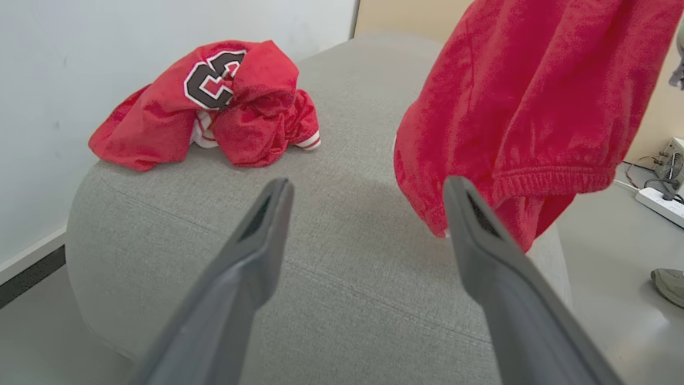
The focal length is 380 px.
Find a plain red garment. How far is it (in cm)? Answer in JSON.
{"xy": [558, 41], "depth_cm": 19.6}
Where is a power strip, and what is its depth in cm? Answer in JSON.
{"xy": [675, 211], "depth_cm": 115.7}
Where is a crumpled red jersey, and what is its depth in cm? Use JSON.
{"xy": [212, 103], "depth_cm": 36.6}
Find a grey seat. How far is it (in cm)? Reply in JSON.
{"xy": [343, 265], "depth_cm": 34.1}
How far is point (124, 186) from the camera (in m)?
0.382
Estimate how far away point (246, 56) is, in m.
0.373
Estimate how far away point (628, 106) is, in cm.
18.1
